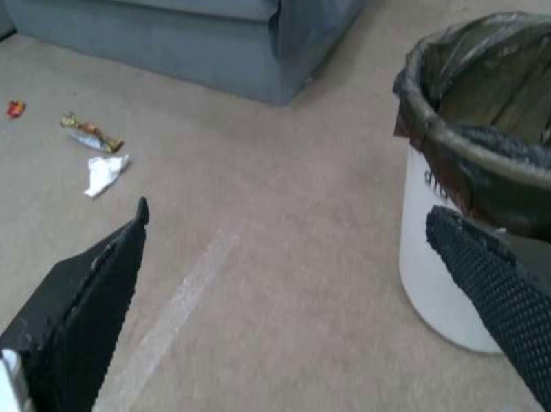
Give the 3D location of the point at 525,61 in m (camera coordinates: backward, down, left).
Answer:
(-0.461, -0.145, -0.331)

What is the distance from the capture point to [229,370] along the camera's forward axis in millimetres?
485

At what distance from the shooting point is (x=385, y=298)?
0.538 metres

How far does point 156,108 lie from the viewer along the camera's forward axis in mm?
959

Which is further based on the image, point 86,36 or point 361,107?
point 86,36

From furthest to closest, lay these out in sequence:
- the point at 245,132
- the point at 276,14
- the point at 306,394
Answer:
the point at 245,132 > the point at 276,14 > the point at 306,394

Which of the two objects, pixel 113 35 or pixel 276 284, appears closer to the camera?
pixel 276 284

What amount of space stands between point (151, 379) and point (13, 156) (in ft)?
2.432

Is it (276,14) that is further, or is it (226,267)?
(276,14)

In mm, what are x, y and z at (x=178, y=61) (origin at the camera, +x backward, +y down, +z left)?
(-1015, -332, 298)

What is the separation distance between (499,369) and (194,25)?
86.3 centimetres

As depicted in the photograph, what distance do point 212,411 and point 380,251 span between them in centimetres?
33.8

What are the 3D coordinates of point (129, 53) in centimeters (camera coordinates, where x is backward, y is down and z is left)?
(-112.4, -39.1, 50.0)

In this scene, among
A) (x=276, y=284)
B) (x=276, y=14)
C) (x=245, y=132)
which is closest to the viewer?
(x=276, y=284)

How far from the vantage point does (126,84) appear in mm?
1067

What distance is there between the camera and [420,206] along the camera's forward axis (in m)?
0.427

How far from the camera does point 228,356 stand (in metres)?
0.497

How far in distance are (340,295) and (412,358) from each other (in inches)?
4.85

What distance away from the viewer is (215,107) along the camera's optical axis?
0.933m

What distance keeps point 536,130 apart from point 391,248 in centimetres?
23.9

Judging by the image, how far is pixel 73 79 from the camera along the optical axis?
1.137m

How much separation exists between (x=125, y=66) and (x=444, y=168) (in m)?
1.118

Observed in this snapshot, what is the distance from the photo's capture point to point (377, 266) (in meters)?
0.576
